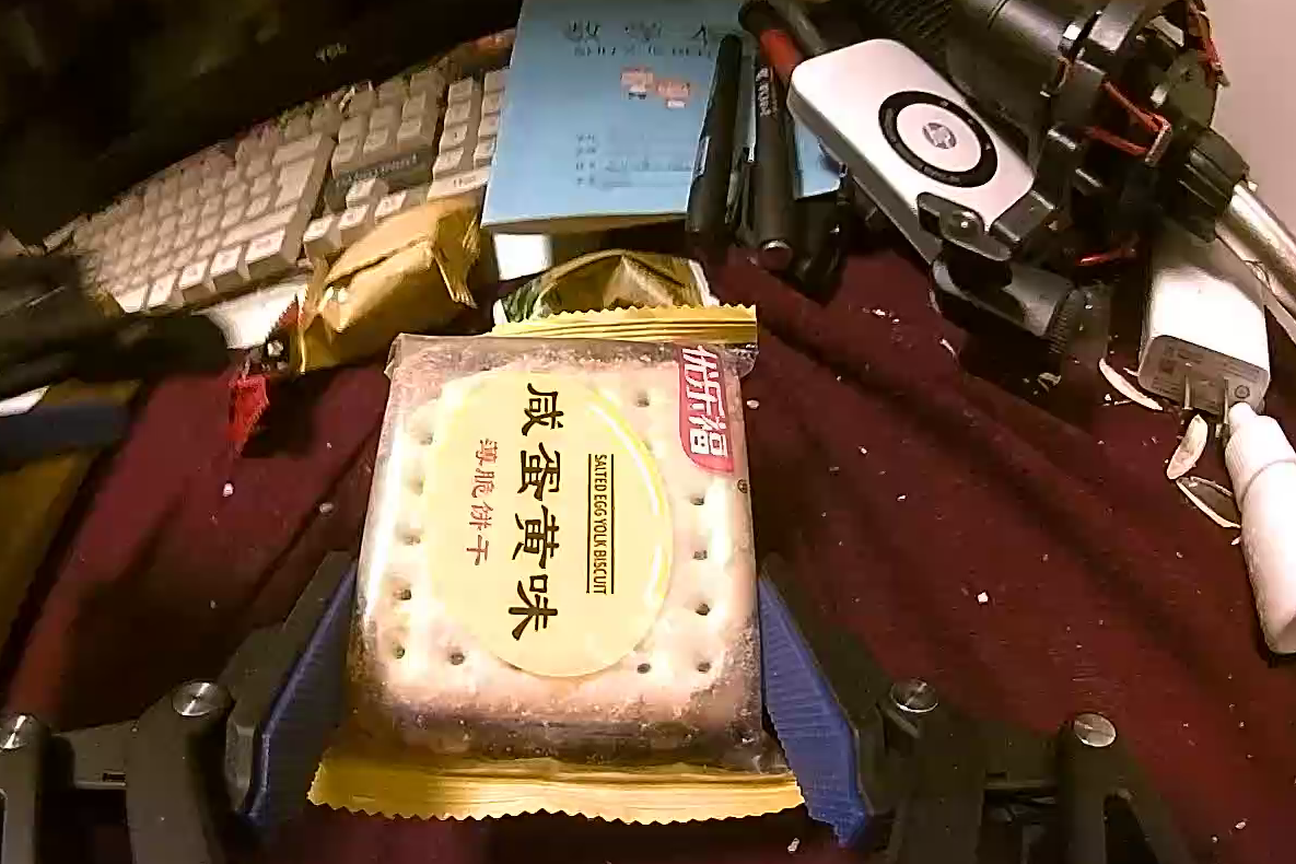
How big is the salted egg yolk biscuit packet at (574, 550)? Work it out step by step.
Physical size ~ 6.7 cm
Edges: (364, 545), (753, 555)
Size in pixels = sqrt((753 - 364)**2 + (555 - 545)**2) = 389 px
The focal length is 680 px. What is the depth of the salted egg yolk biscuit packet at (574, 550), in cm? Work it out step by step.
Distance = focal length * physical size / size in pixels = 680 * 6.7 / 389 = 11.7 cm
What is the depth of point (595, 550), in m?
0.109
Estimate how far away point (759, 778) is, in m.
0.091
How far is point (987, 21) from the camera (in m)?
0.150
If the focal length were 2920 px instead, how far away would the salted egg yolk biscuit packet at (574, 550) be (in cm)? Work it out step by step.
Distance = focal length * physical size / size in pixels = 2920 * 6.7 / 389 = 50.3 cm
